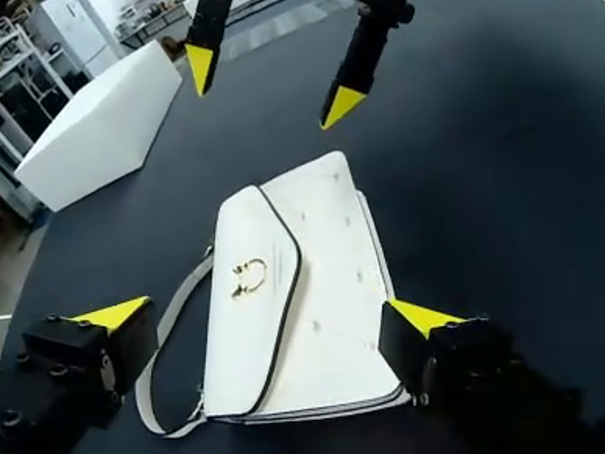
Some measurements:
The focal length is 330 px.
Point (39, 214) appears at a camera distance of 276.7 centimetres.
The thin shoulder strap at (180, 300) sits 32.1 centimetres from the camera.
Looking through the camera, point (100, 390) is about 6.4 centimetres away.
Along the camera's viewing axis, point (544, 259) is 21.0 centimetres out.
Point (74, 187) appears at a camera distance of 56.6 centimetres.
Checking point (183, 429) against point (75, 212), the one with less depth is point (183, 429).
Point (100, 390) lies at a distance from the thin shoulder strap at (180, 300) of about 27.1 centimetres.
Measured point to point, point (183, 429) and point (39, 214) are 374.3 centimetres apart.
